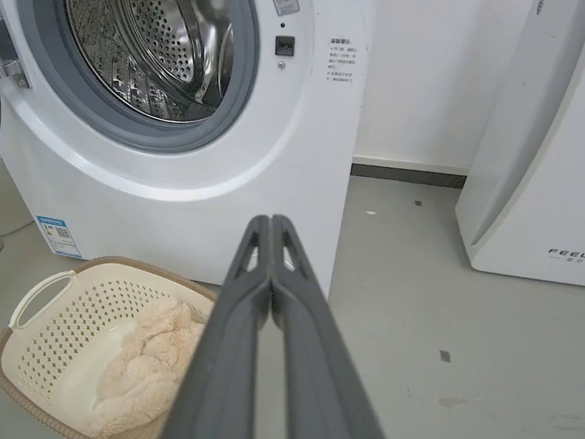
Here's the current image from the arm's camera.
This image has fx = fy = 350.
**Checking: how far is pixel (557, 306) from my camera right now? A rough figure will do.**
around 73cm

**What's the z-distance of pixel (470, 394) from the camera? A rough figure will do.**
around 59cm

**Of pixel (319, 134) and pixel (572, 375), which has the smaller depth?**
pixel (319, 134)

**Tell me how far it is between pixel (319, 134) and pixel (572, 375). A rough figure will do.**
around 60cm

